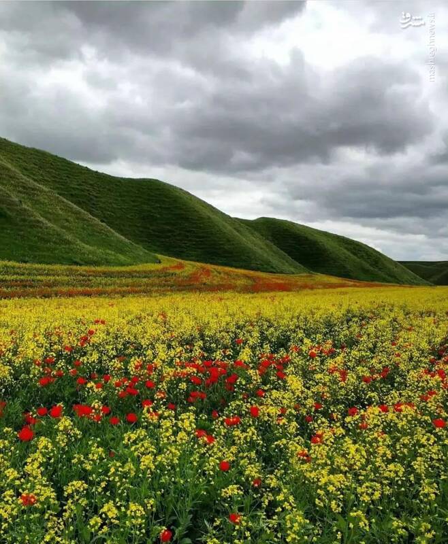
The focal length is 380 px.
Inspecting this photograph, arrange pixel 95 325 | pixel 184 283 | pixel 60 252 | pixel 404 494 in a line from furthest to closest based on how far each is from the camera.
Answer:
1. pixel 60 252
2. pixel 184 283
3. pixel 95 325
4. pixel 404 494

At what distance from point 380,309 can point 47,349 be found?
704 inches

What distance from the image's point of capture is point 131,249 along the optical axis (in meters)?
66.2

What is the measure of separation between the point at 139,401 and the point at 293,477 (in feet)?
14.0

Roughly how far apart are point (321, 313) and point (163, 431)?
1376 centimetres

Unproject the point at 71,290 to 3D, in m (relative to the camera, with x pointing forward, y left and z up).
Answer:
(32.00, 12.82, -1.57)

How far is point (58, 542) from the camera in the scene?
426 cm

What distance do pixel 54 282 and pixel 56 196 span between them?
44.4 meters

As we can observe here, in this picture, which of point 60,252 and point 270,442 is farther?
point 60,252

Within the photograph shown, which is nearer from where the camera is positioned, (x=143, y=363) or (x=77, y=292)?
(x=143, y=363)

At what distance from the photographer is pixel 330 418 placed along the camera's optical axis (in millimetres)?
8344

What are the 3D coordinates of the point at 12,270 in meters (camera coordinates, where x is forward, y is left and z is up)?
(39.53, 21.91, 0.18)

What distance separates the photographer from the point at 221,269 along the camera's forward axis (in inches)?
2486

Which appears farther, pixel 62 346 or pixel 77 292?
pixel 77 292

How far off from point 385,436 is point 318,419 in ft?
6.27

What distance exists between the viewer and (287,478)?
5203 mm

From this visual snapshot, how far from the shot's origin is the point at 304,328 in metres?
15.7

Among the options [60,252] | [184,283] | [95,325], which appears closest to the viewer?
[95,325]

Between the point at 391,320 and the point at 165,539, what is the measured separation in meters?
16.8

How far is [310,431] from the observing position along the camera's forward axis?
293 inches

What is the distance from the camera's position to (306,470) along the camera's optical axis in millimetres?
5297

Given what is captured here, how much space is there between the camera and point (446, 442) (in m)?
5.56

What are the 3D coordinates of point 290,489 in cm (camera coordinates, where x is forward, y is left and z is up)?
(502, -87, -286)
